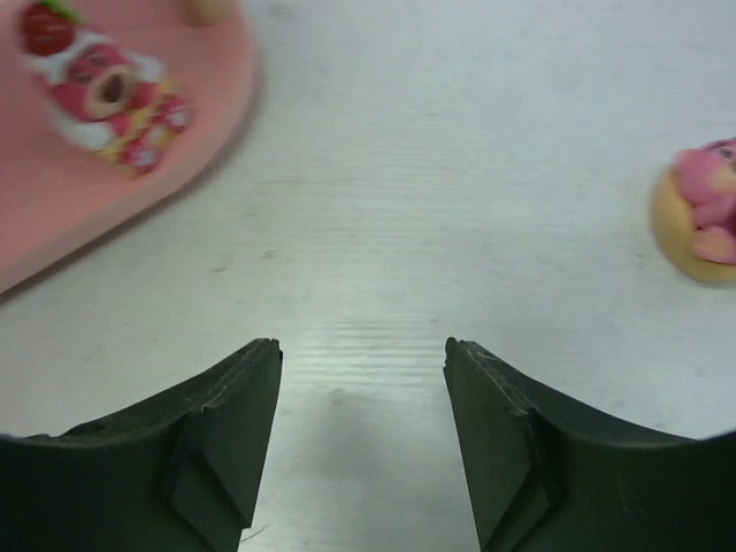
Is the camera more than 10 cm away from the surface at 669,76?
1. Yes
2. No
1.

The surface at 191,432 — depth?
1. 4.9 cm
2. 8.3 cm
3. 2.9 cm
2.

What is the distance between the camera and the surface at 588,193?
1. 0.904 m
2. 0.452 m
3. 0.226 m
3.

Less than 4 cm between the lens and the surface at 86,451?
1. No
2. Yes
1.

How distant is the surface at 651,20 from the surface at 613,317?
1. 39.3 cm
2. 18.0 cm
2.

